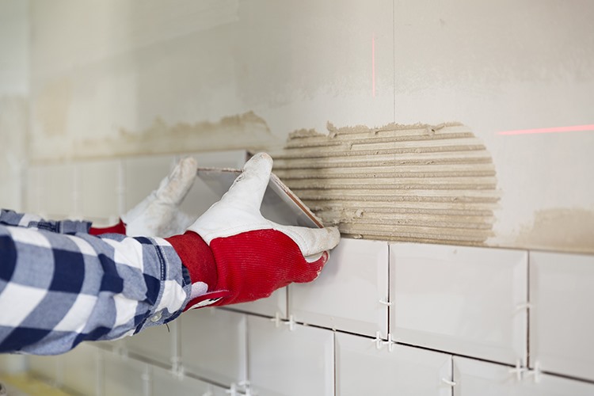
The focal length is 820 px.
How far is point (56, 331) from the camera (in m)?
0.844
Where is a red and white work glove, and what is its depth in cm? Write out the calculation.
Position in the image: (248, 246)
Endpoints: (184, 264), (335, 227)
Span in the image = sqrt((335 - 184)^2 + (264 - 227)^2) = 155 px
True span ≈ 18.7 cm
Depth = focal length * true span / span in the image = 820 * 18.7 / 155 = 98.9 cm
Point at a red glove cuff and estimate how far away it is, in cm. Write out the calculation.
Position in the image: (196, 257)
Endpoints: (180, 235), (215, 286)
Span in the image = sqrt((215 - 180)^2 + (286 - 235)^2) = 62 px
True span ≈ 7.2 cm
Depth = focal length * true span / span in the image = 820 * 7.2 / 62 = 95.2 cm
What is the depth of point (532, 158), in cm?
96.9
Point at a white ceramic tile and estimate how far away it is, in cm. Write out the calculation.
Position in the image: (461, 300)
Endpoints: (391, 278), (526, 321)
Span in the image = sqrt((526 - 391)^2 + (321 - 278)^2) = 142 px
True span ≈ 17.6 cm
Depth = focal length * true span / span in the image = 820 * 17.6 / 142 = 101.6 cm
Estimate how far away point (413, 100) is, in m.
1.064
